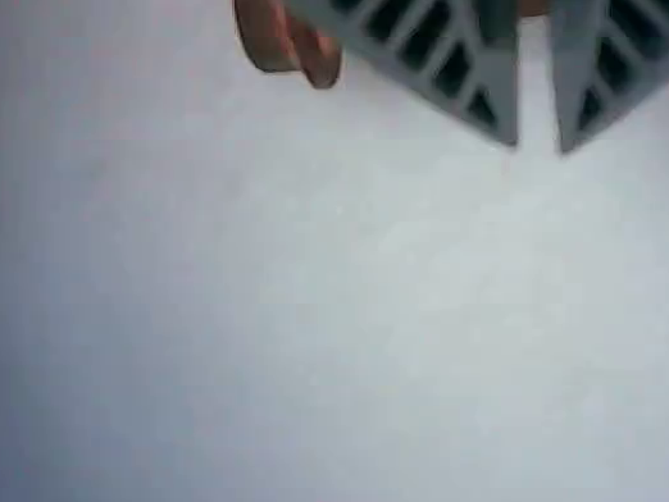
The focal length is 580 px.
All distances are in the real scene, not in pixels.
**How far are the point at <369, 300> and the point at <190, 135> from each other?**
0.086m.

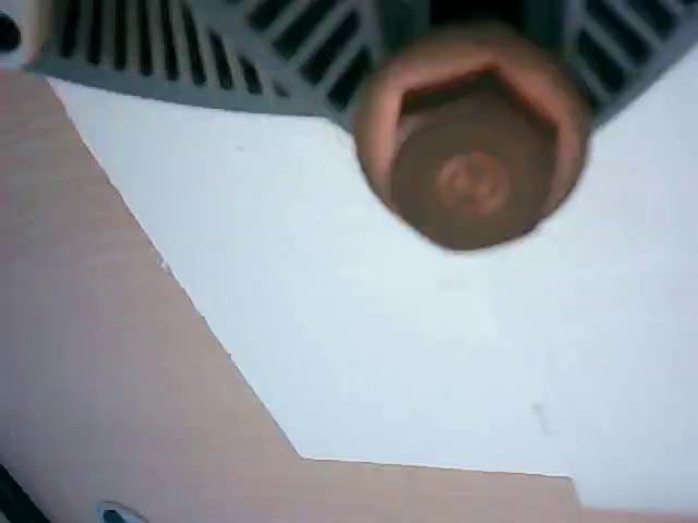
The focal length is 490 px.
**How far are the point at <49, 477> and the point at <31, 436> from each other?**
0.016m.

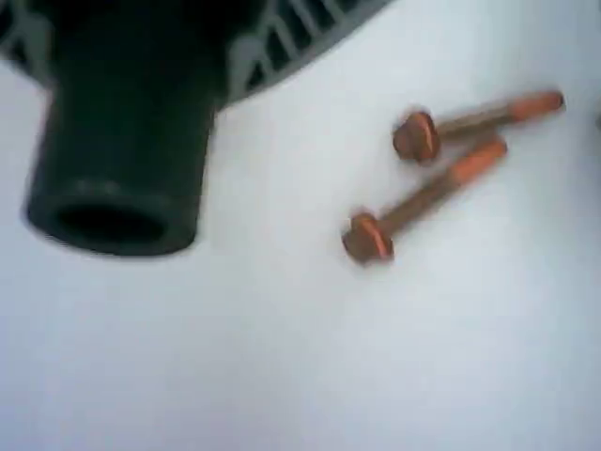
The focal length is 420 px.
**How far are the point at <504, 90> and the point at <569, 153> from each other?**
0.055m.

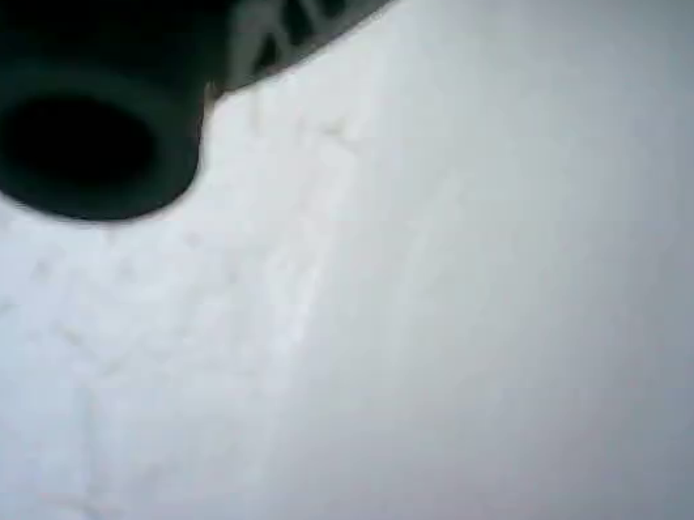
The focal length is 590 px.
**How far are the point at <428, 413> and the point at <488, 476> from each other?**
0.039m.

